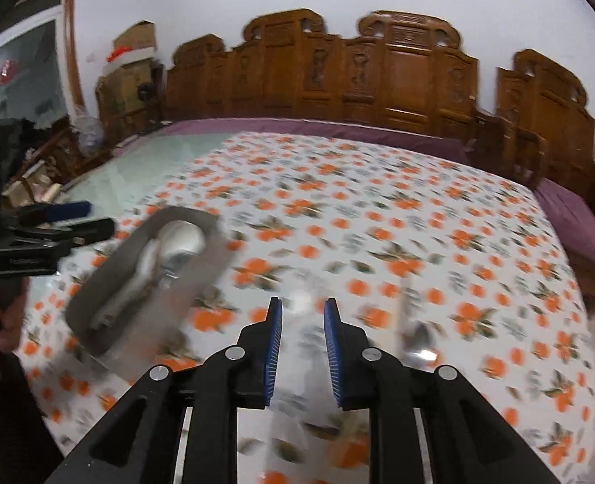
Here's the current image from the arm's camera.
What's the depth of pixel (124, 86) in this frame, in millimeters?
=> I'd estimate 1270 millimeters.
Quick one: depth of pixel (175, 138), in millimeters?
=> That's 790 millimeters.
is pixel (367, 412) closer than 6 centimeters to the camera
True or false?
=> false
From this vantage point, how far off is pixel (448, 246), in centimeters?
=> I'd estimate 29.4 centimeters.
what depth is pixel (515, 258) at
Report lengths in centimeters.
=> Roughly 26.3 centimeters.
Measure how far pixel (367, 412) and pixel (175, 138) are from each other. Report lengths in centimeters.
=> About 96.3 centimeters, straight-line.
